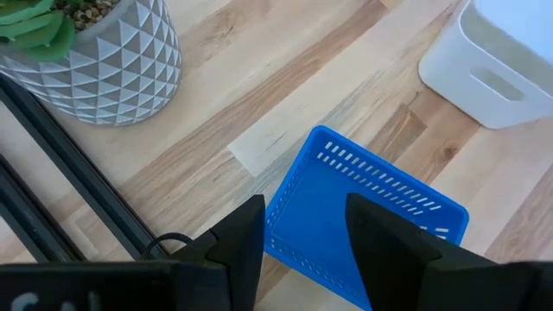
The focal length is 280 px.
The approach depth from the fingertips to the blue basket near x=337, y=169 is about 0.17 m.
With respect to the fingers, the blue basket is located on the right.
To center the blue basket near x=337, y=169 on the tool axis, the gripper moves 0.05 m to the right and 0.05 m down.
